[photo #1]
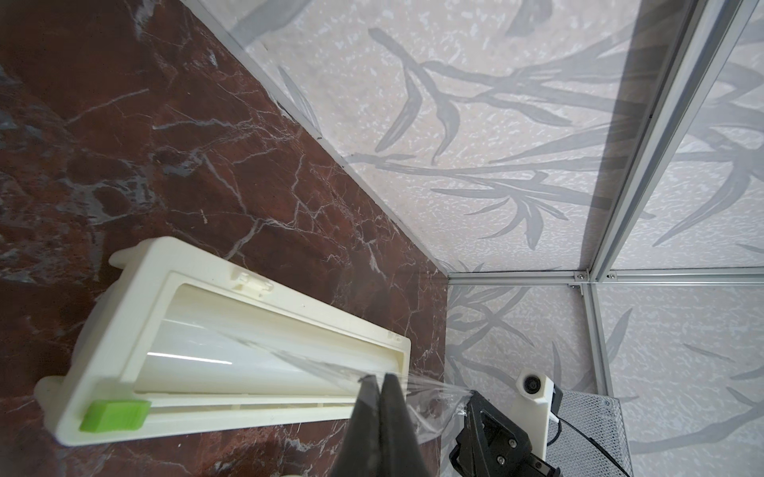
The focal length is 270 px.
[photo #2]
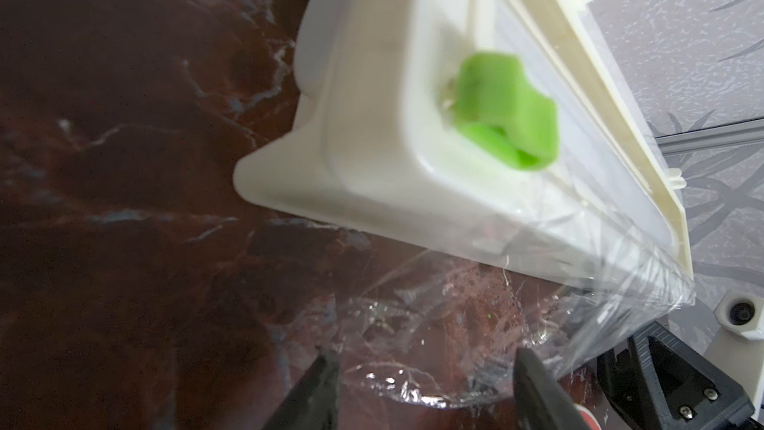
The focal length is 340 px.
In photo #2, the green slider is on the right.
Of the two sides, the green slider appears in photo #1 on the left.
